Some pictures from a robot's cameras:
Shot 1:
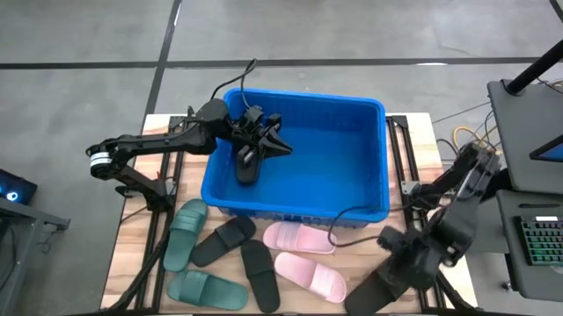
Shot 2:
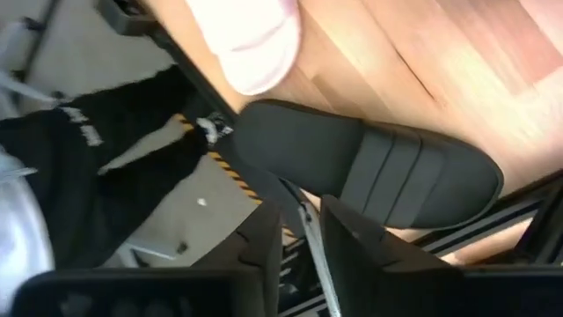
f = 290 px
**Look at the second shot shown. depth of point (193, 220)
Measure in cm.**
Close to 157.6 cm.

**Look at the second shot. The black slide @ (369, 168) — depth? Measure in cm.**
Around 25.9 cm.

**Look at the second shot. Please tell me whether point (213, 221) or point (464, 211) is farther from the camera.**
That would be point (213, 221).

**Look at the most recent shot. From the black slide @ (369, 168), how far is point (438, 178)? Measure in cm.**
roughly 7.2 cm

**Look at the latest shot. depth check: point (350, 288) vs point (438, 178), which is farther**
Point (438, 178) lies farther out.

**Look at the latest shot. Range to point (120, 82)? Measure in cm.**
About 144.6 cm.

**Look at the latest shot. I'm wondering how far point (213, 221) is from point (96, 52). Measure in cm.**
I get 104.8 cm.

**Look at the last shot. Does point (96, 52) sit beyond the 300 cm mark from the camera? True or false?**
false

